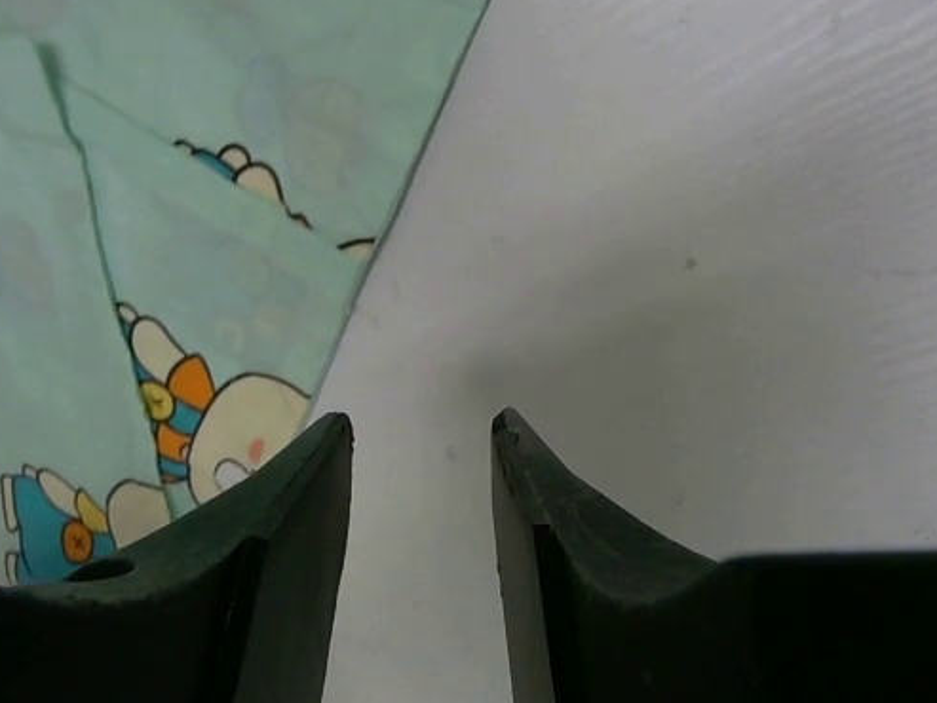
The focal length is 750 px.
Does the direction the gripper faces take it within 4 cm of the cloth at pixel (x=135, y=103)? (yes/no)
No.

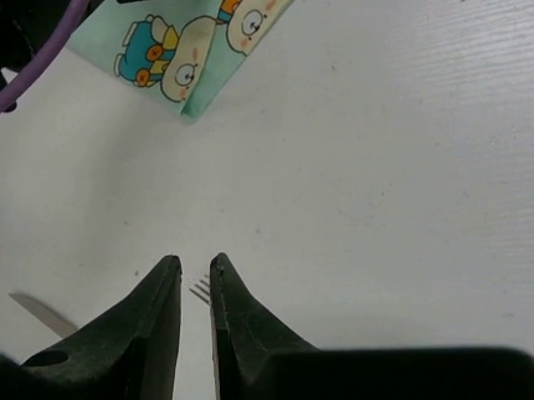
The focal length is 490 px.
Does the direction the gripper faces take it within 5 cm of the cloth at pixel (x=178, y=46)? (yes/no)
No.

